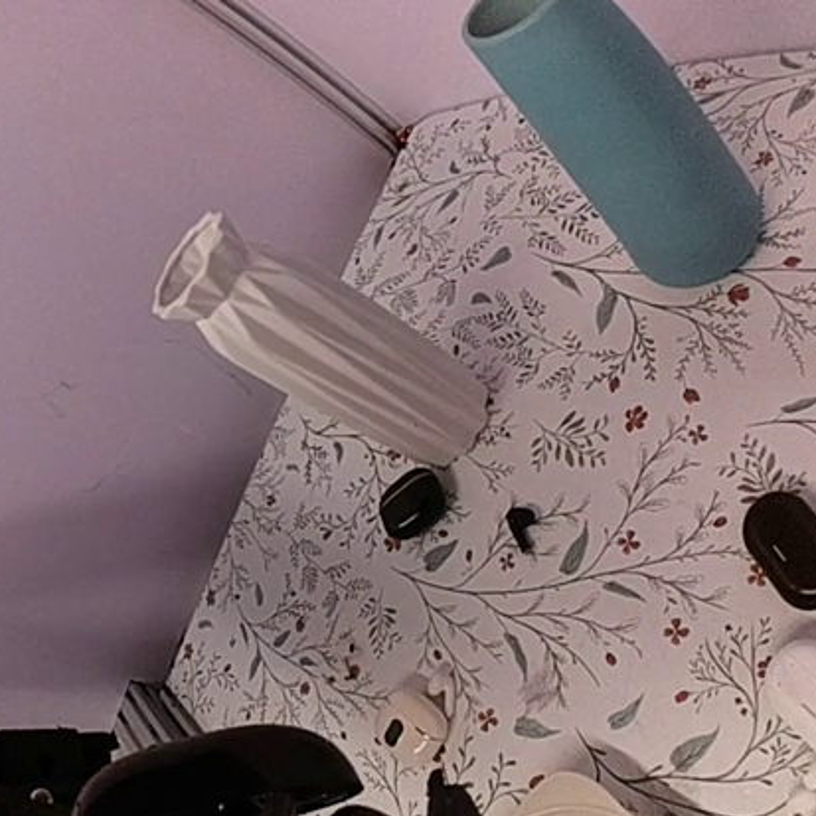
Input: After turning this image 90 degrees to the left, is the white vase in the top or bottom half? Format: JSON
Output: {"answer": "bottom"}
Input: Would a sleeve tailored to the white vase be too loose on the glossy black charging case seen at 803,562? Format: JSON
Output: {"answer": "yes"}
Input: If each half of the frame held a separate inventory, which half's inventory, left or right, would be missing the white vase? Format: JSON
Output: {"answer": "right"}
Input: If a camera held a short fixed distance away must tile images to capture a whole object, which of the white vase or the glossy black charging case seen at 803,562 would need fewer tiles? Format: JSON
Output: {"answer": "the glossy black charging case"}
